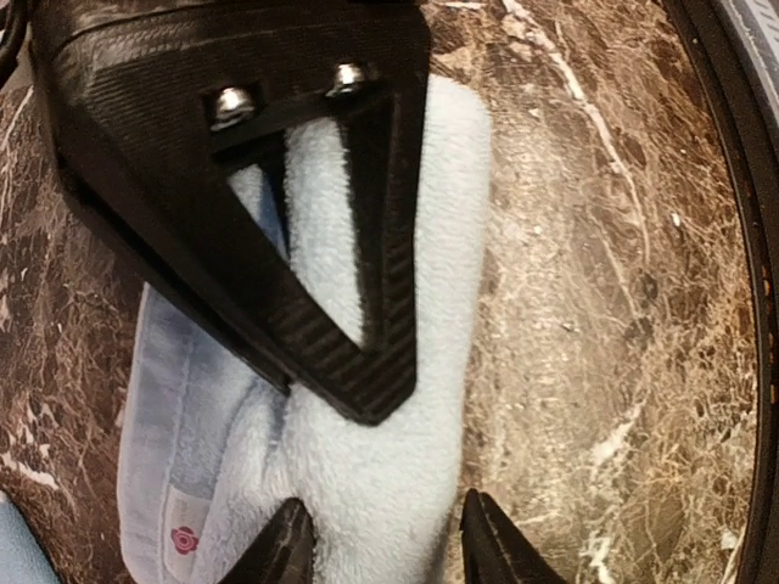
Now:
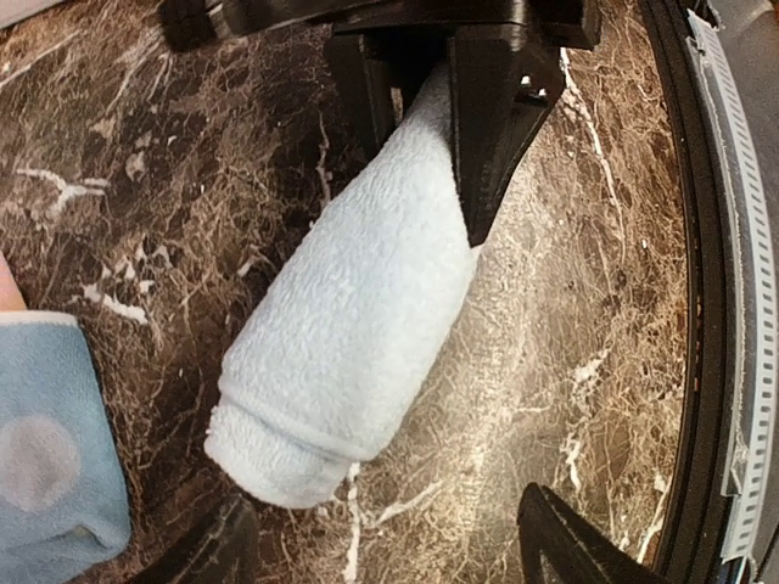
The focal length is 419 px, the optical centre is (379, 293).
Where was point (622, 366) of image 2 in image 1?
[665, 419]
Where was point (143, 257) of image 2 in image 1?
[33, 418]
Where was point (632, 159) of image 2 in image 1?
[632, 91]
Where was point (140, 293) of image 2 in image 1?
[43, 458]
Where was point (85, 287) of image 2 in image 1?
[3, 456]
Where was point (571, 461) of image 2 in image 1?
[598, 562]
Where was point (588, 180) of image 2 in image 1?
[571, 146]
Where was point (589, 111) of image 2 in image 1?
[551, 36]
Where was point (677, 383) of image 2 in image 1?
[747, 409]
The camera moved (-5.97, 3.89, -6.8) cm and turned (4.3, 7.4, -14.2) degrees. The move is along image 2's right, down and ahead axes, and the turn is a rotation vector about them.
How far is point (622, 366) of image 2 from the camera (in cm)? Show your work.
In image 1: (665, 419)
Lens distortion: too large to triangulate
Estimated depth ≈ 20.0 cm
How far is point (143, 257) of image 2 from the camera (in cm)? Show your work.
In image 1: (33, 418)
Lens distortion: too large to triangulate
Estimated depth ≈ 17.3 cm
